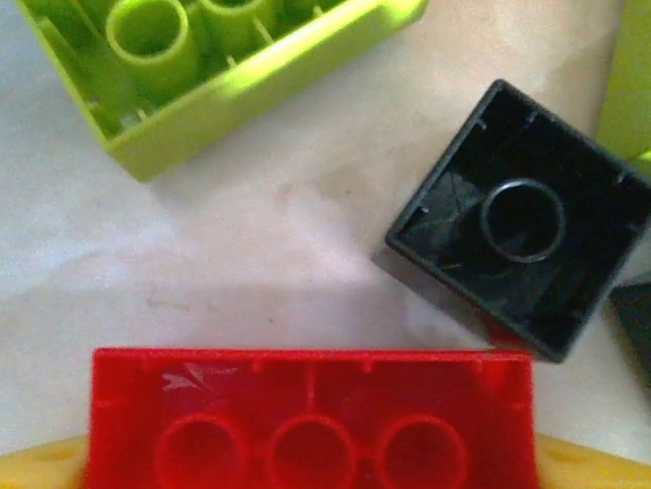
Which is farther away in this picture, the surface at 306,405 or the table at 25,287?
It's the table at 25,287.

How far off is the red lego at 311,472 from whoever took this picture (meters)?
0.07 m or so.

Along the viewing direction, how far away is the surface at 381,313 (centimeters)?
Roughly 10 cm.

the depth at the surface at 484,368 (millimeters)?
76 mm.

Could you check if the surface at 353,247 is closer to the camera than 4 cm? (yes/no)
No

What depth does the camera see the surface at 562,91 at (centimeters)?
It's roughly 11 cm from the lens.

